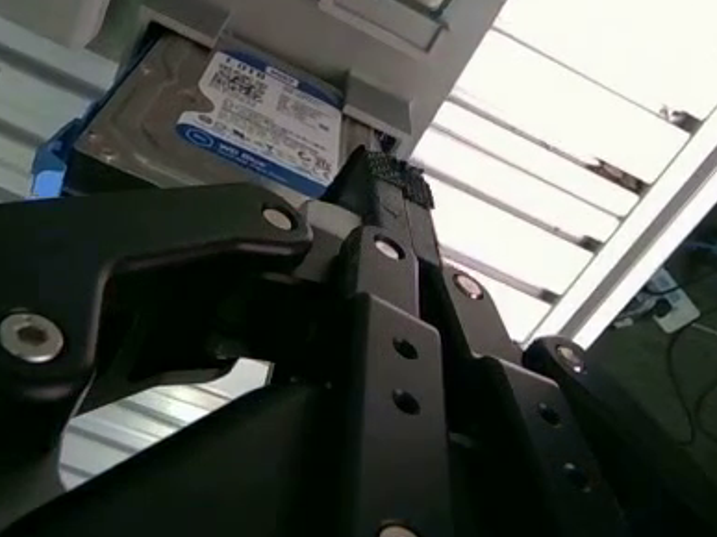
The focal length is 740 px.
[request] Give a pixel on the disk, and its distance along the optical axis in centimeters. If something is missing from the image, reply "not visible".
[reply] [271, 121], 27.8 centimeters
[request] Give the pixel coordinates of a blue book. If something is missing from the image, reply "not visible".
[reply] not visible
